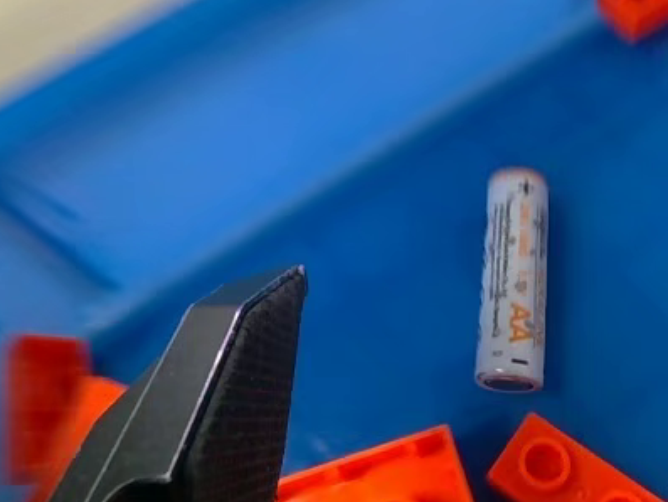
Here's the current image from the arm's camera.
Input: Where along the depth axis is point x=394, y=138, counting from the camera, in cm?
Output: Roughly 17.4 cm from the viewpoint.
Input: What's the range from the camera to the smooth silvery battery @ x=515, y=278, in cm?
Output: 14.2 cm, roughly.
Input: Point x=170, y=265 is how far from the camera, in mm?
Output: Point x=170, y=265 sits about 160 mm away.
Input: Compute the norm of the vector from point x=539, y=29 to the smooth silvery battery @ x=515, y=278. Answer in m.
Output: Approximately 0.076 m.
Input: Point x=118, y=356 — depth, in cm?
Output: Its depth is about 16.1 cm.
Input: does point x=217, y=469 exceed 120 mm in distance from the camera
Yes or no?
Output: No
